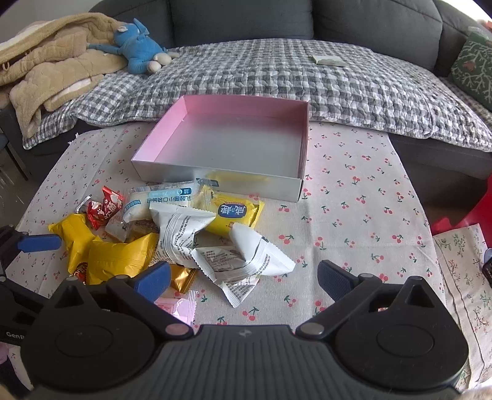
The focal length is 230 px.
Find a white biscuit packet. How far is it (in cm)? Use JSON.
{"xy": [178, 224], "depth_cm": 23.2}
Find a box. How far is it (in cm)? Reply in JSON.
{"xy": [248, 143], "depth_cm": 37.9}
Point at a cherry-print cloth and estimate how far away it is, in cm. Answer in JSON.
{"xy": [357, 214], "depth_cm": 28.3}
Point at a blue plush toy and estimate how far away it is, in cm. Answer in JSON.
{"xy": [144, 54], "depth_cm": 61.2}
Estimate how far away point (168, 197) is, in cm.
26.6
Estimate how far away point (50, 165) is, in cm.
66.9
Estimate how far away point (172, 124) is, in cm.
40.6
